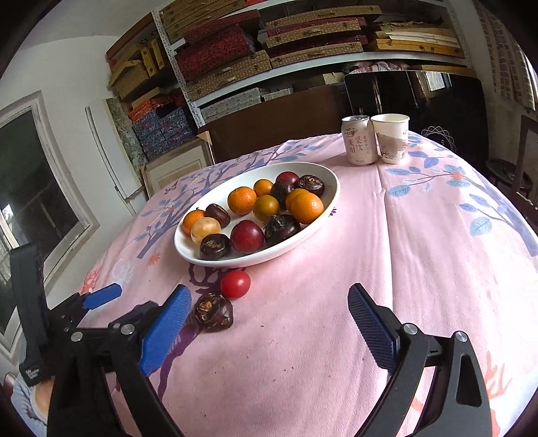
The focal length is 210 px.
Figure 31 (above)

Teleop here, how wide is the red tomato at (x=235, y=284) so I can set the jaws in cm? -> 3.3 centimeters
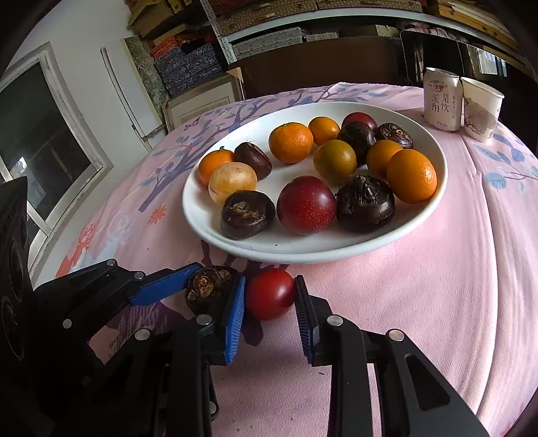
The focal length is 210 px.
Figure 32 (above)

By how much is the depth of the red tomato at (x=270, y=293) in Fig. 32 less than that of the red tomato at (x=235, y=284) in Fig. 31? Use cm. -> 9.2 centimeters
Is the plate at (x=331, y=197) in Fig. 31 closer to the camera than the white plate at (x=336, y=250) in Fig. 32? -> nope
